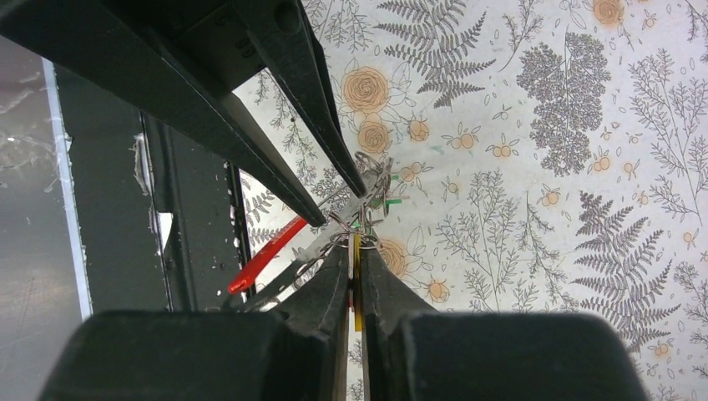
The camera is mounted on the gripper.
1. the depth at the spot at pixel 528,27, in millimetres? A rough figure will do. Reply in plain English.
About 321 millimetres from the camera.
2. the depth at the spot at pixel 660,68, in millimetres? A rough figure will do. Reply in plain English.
About 333 millimetres from the camera.
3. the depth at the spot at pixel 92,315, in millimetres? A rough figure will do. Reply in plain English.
About 283 millimetres from the camera.
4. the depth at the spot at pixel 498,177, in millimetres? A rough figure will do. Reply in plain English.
About 318 millimetres from the camera.
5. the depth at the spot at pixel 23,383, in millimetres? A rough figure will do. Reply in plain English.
About 279 millimetres from the camera.
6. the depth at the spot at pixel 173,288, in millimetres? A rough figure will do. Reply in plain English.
About 290 millimetres from the camera.
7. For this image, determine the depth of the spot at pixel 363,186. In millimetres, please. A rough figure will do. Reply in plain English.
Estimated at 157 millimetres.
